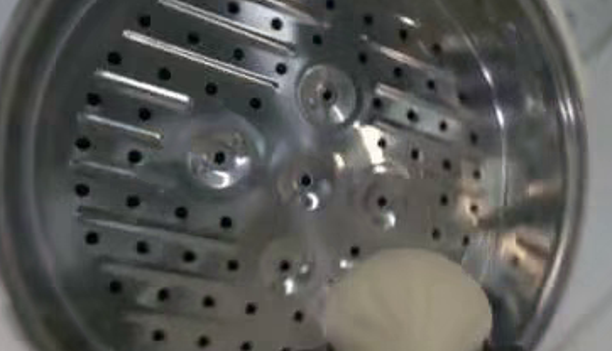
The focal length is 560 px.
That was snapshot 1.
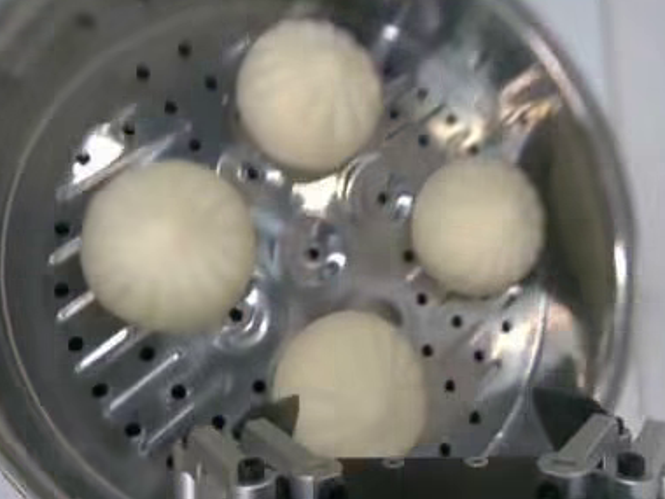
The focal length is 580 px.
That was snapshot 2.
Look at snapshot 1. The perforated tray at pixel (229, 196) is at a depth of 12.7 inches.
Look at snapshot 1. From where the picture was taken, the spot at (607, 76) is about 22.9 inches away.
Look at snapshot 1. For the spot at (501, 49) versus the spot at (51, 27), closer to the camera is the spot at (51, 27).
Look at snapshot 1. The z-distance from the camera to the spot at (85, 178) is 11.7 inches.
